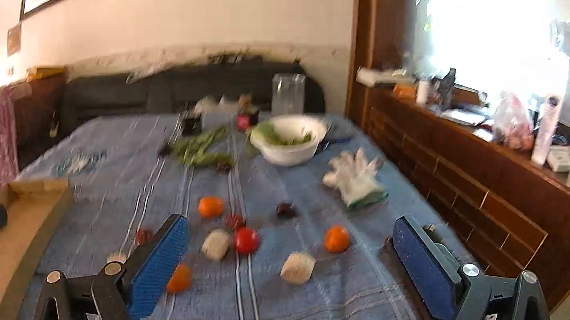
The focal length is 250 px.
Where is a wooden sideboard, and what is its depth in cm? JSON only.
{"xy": [475, 189], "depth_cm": 48.9}
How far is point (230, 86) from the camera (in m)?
1.37
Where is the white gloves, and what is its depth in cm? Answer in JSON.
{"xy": [355, 175], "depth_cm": 41.3}
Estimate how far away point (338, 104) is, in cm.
176.1
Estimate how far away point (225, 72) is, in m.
1.36
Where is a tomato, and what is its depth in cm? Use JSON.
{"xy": [246, 240], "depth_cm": 26.7}
